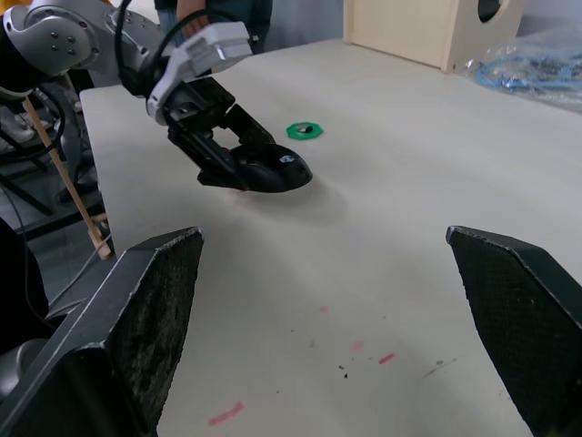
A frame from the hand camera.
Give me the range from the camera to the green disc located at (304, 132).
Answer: around 47.0 centimeters
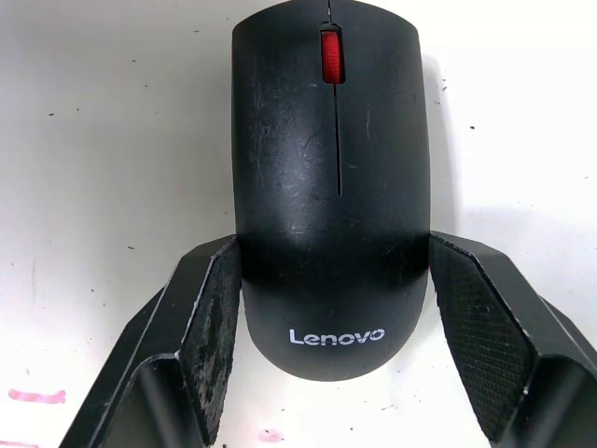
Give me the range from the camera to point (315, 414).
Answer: around 13.4 centimeters
